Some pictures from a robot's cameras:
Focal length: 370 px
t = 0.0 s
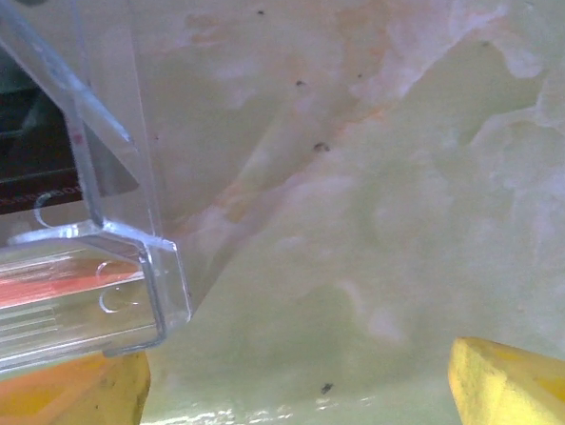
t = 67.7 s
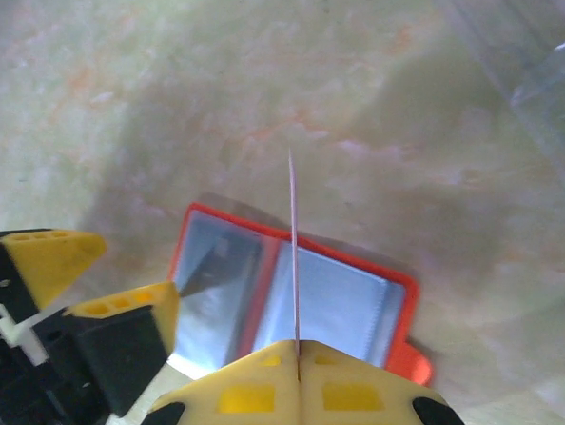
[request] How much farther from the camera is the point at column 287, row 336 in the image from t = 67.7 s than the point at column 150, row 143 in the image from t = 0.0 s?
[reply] 9.5 cm
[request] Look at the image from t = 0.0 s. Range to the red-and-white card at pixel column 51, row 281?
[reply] 9.7 cm
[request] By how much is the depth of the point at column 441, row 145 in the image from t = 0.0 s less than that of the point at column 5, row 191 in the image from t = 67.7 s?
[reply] 28.8 cm
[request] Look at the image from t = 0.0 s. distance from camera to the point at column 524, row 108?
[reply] 11.6 cm
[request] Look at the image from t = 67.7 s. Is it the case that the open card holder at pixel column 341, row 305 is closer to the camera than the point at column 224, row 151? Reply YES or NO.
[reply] YES
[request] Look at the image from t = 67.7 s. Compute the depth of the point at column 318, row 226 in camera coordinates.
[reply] 20.2 cm
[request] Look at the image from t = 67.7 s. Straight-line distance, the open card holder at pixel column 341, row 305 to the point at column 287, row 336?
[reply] 3.6 cm
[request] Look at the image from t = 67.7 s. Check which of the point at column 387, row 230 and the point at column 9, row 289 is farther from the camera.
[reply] the point at column 9, row 289
